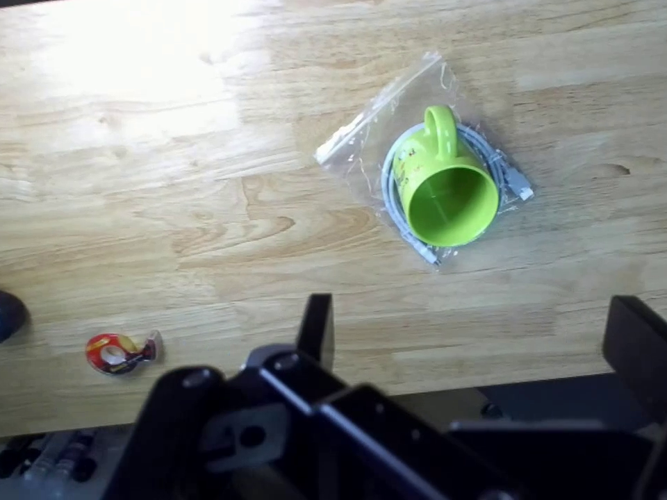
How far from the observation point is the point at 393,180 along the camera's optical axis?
21.27 inches

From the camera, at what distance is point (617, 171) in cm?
53.0

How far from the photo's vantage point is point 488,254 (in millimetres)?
583

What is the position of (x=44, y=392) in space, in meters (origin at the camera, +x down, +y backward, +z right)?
(0.190, -0.711, -0.382)

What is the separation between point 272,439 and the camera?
0.12m

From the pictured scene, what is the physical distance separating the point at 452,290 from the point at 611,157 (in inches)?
8.99

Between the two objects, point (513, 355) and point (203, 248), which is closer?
point (203, 248)

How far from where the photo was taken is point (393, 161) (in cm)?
52.6

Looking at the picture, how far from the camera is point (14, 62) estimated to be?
1.741 ft

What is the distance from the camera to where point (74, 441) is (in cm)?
157.0

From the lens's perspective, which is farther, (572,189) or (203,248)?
(203,248)

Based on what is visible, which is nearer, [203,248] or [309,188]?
[309,188]

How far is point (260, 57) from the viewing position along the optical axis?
0.51 meters

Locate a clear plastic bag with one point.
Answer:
[374,132]

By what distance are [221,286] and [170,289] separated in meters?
0.06

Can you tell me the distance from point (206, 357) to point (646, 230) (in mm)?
558

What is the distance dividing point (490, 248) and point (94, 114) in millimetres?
449

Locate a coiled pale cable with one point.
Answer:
[497,165]

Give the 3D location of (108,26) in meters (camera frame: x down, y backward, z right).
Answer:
(-0.214, -0.509, -0.213)
